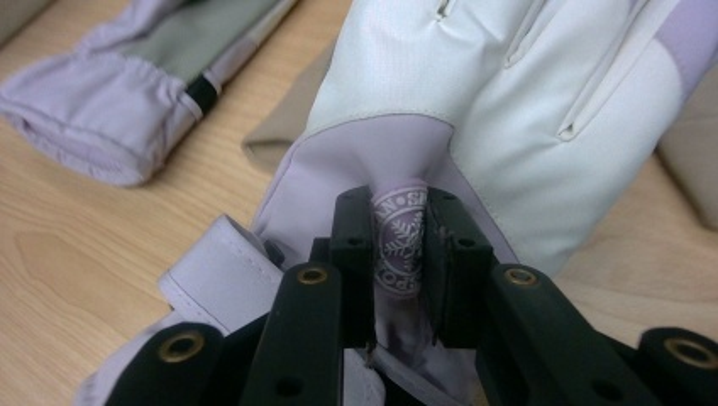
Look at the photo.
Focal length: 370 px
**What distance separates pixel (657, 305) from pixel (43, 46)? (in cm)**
42.7 cm

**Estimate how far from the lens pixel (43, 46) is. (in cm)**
28.8 cm

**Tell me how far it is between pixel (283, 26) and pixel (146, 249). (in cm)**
17.5 cm

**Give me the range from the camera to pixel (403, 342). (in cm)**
9.6 cm

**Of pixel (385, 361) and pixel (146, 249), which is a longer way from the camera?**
Pixel (146, 249)

